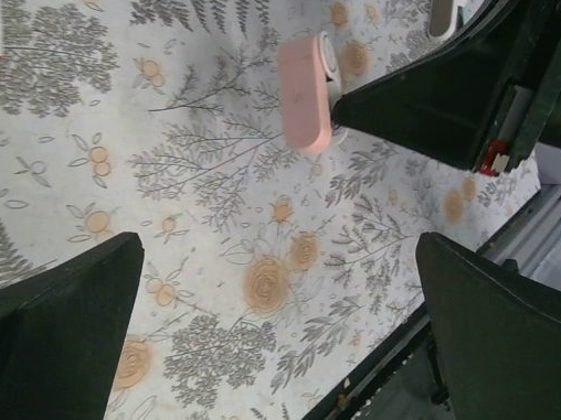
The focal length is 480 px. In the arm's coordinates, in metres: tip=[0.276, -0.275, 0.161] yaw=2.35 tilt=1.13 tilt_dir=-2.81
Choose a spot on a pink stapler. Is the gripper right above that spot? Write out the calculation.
Pink stapler: at (307, 62)
Going straight down, the gripper lands at: (100, 227)
Error right in the picture ≈ 0.068 m
Error up in the picture ≈ 0.085 m
Picture right, in the arm's axes = (cos(yaw), sin(yaw)) = (cos(2.35), sin(2.35)) = (-0.703, 0.711)
Picture up, in the arm's axes = (-sin(yaw), cos(yaw)) = (-0.711, -0.703)
Move = error right × picture right + error up × picture up = 0.068 × (-0.703, 0.711) + 0.085 × (-0.711, -0.703) = (-0.108, -0.011) m
New position = tip + move = (0.276, -0.275) + (-0.108, -0.011) = (0.168, -0.286) m
Distance to move = √((-0.108)² + (-0.011)²) = 0.109 m
Lined up (within 0.02 m)? 0.109 ≥ 0.02, so no
